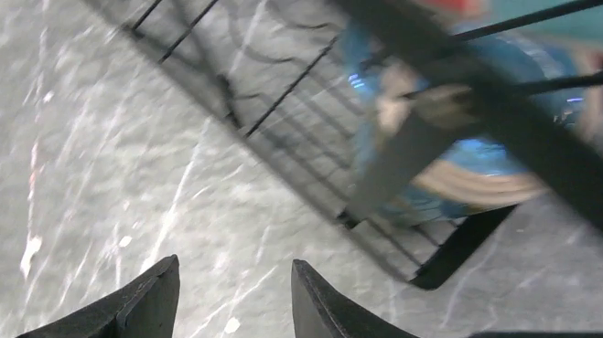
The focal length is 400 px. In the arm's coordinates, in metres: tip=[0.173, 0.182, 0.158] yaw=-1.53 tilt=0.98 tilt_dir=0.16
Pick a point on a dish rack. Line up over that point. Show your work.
Dish rack: at (248, 52)
Going straight down, the gripper lands at: (276, 261)
Offset right in the image ~ -0.020 m
Offset up in the image ~ 0.165 m
Image right, in the arm's axes = (cos(yaw), sin(yaw)) = (cos(-1.53), sin(-1.53)) = (0.041, -0.999)
Image up, in the arm's axes = (-sin(yaw), cos(yaw)) = (0.999, 0.041)
Move = offset right * image right + offset up * image up = -0.020 * (0.041, -0.999) + 0.165 * (0.999, 0.041) = (0.164, 0.027) m
New position = tip + move = (0.173, 0.182) + (0.164, 0.027) = (0.337, 0.209) m
Length of the move = sqrt(0.164**2 + 0.027**2) = 0.166 m
Lined up to begin with (within 0.02 m)? 0.166 >= 0.02, so no
